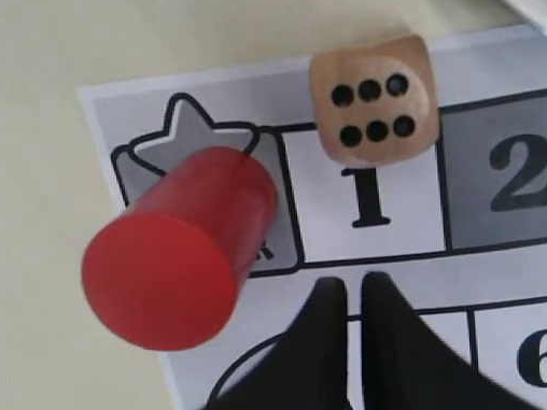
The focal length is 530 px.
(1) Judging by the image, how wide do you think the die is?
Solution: around 28 millimetres
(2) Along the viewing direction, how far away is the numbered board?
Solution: around 165 millimetres
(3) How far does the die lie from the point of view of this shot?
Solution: around 125 millimetres
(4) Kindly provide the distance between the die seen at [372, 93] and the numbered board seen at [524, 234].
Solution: around 74 millimetres
